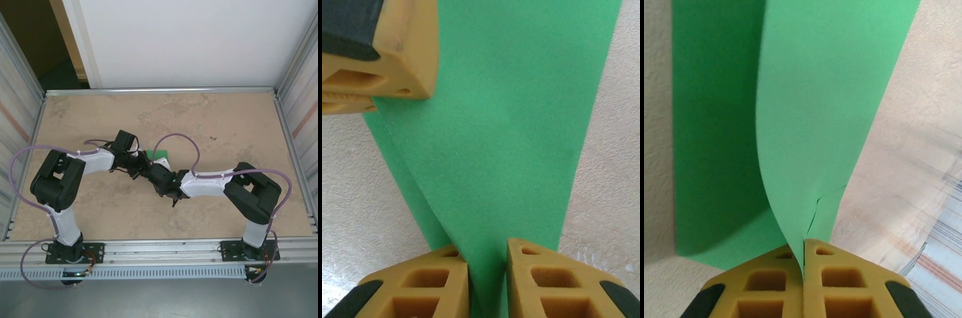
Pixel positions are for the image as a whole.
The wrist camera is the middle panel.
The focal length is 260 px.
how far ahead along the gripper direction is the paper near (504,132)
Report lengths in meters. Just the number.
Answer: 0.026
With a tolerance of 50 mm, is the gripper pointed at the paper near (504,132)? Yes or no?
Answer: yes
